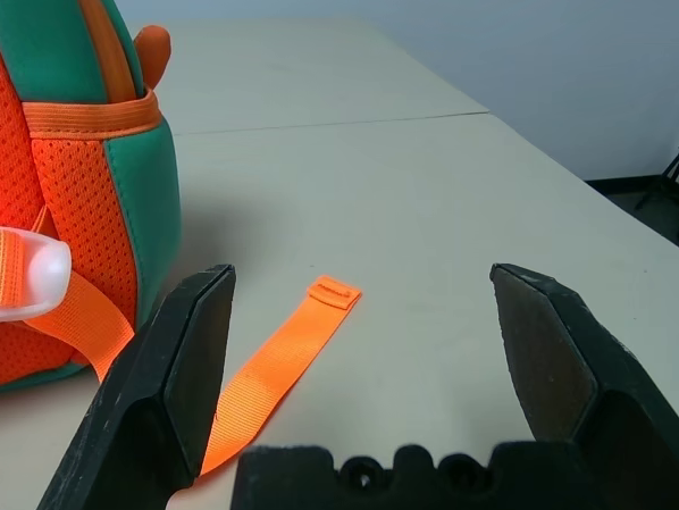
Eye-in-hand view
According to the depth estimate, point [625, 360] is 0.08 m from the camera.
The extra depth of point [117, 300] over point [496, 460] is 0.12 m.
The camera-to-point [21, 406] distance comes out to 0.19 m.
